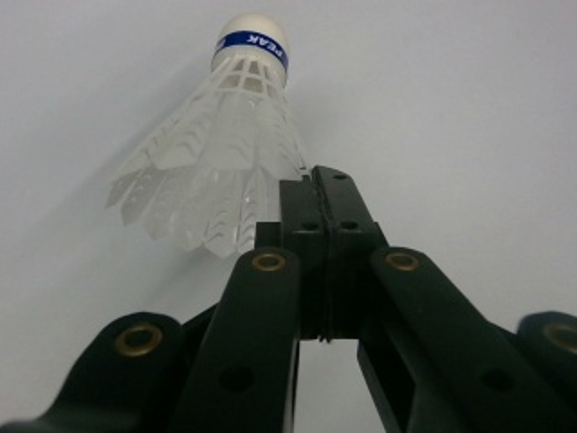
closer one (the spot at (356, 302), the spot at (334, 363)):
the spot at (356, 302)
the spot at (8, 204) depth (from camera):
165 millimetres
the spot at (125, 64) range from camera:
182 millimetres
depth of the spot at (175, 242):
171 millimetres
